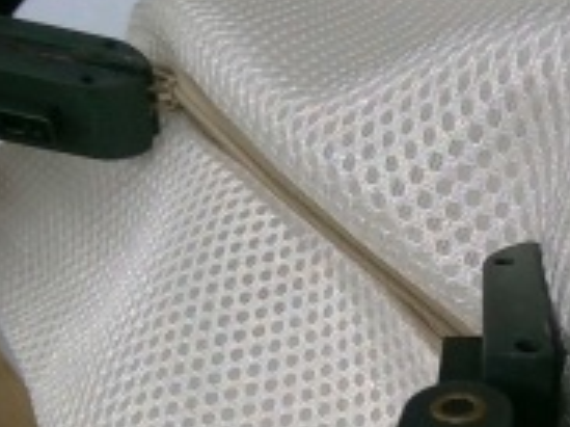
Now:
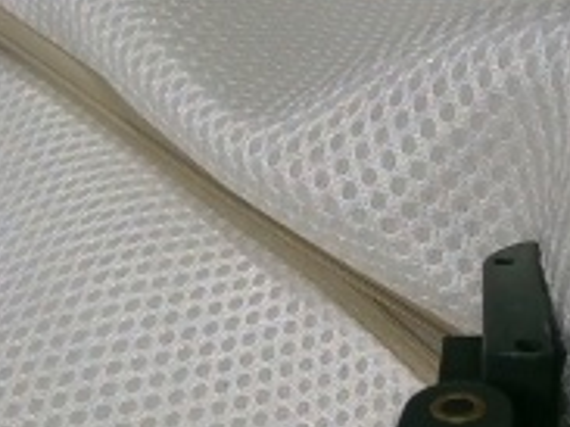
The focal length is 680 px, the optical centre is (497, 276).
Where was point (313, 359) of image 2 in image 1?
hidden
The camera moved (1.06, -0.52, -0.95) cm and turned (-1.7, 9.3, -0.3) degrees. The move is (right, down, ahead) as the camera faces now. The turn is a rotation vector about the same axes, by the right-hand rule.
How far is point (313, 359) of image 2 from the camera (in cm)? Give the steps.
Match in image 1: hidden, so can't triangulate
Depth by eye ≈ 14.5 cm
